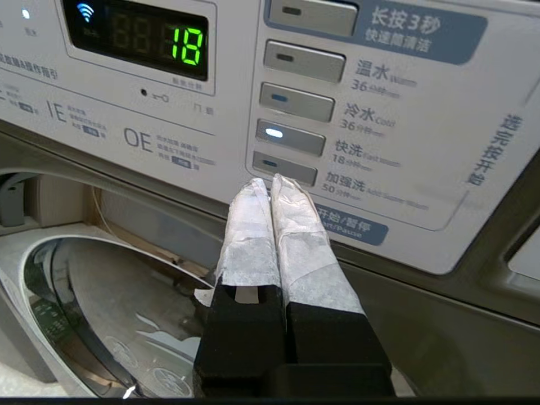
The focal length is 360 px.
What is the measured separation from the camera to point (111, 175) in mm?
212

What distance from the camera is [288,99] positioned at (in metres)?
0.14

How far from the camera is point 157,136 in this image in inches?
6.92

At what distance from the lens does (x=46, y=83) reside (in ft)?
0.60

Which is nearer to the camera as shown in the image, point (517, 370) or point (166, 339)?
point (517, 370)

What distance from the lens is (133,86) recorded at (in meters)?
0.16

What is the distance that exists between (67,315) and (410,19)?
1.804 ft

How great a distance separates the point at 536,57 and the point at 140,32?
13.9 centimetres

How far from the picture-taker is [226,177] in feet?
0.58

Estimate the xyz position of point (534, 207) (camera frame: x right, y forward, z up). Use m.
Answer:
(0.094, 0.137, -0.002)

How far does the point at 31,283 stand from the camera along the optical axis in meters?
0.42

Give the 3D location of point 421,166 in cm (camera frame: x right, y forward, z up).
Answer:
(5.6, 14.1, 1.4)

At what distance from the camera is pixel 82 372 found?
0.53m

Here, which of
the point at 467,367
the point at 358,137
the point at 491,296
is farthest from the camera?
the point at 467,367

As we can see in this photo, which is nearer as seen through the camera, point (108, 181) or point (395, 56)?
point (395, 56)

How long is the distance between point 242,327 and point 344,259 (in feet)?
0.38

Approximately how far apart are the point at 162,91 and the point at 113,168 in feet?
0.23

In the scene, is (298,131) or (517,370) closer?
(298,131)

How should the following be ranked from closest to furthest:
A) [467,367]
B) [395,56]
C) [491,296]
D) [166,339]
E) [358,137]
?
[395,56] → [358,137] → [491,296] → [467,367] → [166,339]

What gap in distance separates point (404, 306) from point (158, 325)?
274 millimetres

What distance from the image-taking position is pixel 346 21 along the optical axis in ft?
0.39

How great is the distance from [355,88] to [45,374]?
105.2 centimetres

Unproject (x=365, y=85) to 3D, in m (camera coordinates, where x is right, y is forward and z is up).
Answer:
(0.033, 0.128, 0.041)
